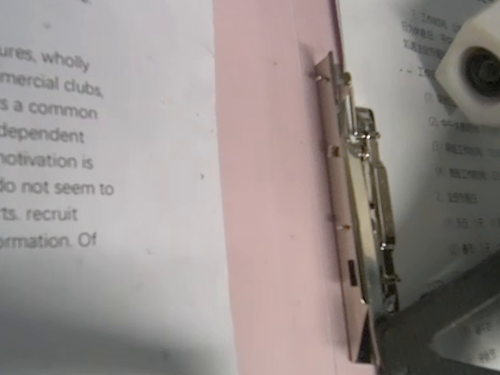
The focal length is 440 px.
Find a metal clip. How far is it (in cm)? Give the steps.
Pixel: (357, 170)
Opposite edges: (344, 72), (375, 320)
Span in pixels = √((375 - 344)² + (320 - 72)²) = 250 px
True span ≈ 7.6 cm
Depth = focal length × true span / span in pixels = 440 × 7.6 / 250 = 13.4 cm
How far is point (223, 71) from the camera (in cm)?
12.8
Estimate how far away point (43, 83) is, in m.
0.097
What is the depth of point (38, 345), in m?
0.089
